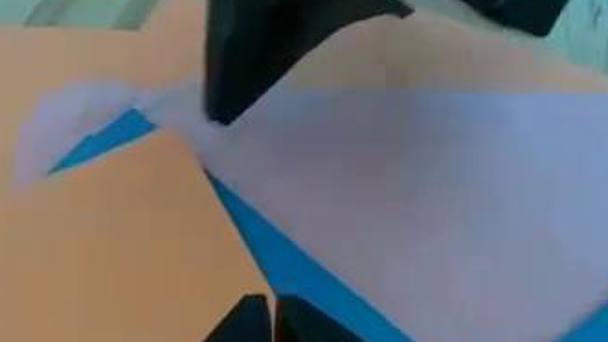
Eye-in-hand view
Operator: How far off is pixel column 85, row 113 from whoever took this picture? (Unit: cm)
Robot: 25.3
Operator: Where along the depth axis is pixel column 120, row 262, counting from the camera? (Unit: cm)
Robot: 20.9
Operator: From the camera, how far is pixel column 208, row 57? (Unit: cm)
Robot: 22.4
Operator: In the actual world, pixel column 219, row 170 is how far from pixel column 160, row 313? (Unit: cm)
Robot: 6.5
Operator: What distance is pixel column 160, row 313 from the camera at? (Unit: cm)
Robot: 19.9
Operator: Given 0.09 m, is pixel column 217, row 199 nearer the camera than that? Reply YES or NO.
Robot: NO
